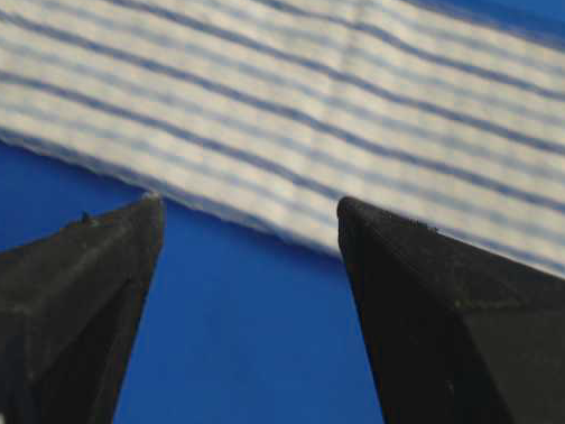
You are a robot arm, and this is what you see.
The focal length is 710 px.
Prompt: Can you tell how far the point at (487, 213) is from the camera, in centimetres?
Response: That's 30.9cm.

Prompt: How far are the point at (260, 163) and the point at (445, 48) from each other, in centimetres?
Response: Approximately 10.9cm.

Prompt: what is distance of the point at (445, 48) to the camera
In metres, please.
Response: Somewhere near 0.342m.

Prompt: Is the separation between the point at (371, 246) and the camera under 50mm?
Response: no

